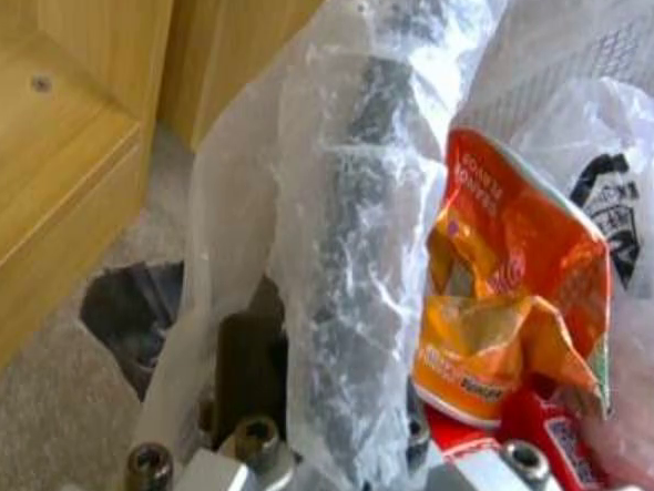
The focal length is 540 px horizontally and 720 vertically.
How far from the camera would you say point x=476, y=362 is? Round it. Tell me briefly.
The distance from the camera to point x=476, y=362 is 18 centimeters.

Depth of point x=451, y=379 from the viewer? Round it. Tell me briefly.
The camera is separated from point x=451, y=379 by 18 centimeters.

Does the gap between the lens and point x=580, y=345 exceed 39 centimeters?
No

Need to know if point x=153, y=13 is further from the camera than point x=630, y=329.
Yes

